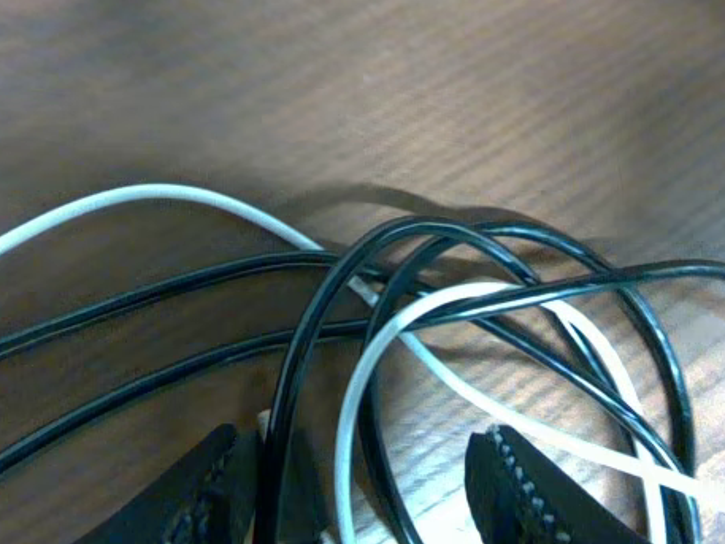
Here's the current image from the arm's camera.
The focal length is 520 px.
The scene depth at the spot at pixel (121, 145) is 5 in.
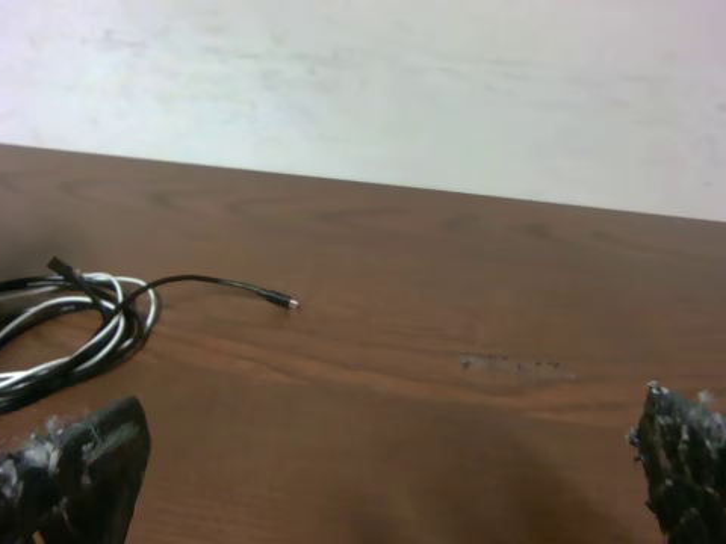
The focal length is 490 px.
The scene depth at the spot at pixel (55, 354) is 14 in.
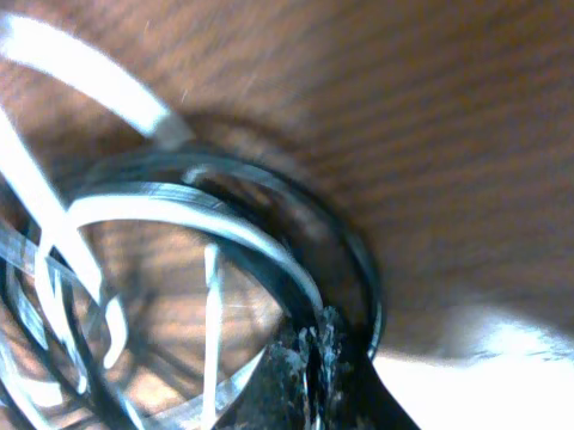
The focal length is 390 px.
The scene depth at the spot at pixel (11, 180) is 5 in.
